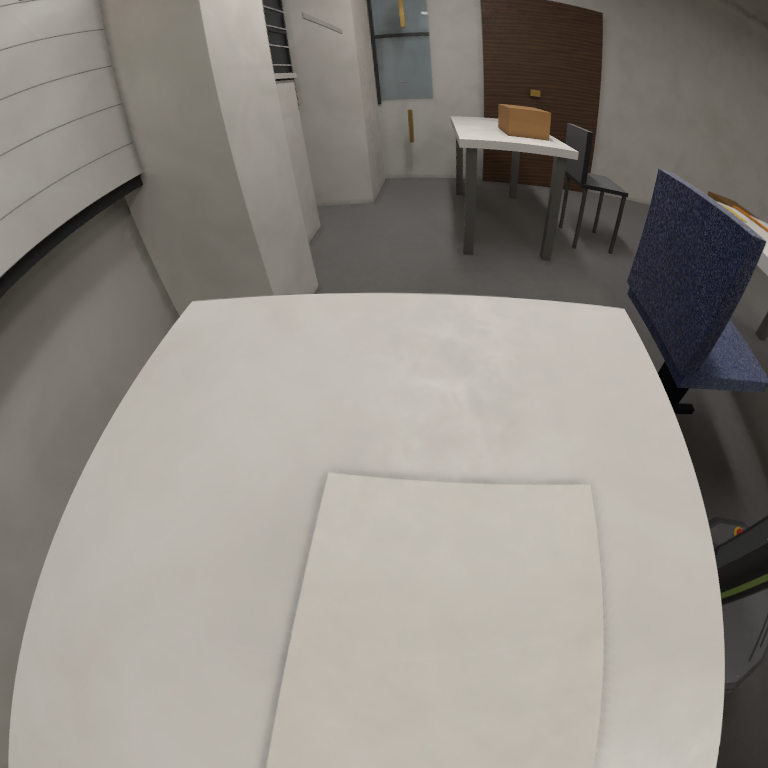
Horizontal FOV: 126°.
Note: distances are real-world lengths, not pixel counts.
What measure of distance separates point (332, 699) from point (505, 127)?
2400 millimetres

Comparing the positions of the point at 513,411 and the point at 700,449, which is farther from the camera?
the point at 700,449

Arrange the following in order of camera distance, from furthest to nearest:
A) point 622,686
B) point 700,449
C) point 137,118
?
point 700,449, point 137,118, point 622,686

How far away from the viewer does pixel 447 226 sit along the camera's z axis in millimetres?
2368

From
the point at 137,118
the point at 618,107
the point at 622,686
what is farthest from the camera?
the point at 618,107

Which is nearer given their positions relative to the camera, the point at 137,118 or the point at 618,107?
the point at 137,118

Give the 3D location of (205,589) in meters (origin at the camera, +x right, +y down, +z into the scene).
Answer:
(-0.161, 0.185, 0.249)

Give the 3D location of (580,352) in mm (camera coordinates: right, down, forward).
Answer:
(253, -41, 401)

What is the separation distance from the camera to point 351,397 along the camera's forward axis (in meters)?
0.385

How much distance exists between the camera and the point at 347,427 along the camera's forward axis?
0.358 meters

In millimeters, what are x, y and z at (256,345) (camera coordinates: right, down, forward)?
(-177, -53, 461)

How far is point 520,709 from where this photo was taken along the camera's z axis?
0.531 ft

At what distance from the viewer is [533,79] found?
2.218m

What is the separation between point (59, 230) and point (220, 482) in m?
1.121

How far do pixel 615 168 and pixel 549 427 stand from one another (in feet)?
13.607

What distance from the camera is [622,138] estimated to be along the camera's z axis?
245.0 centimetres

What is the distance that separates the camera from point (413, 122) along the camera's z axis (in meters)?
2.859

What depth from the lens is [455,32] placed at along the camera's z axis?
2.041 meters

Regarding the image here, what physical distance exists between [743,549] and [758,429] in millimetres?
1221

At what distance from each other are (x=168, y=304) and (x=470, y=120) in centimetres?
250.8

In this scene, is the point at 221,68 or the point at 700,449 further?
the point at 700,449

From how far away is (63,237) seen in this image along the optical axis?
72.1cm

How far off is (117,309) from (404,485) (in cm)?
154.0
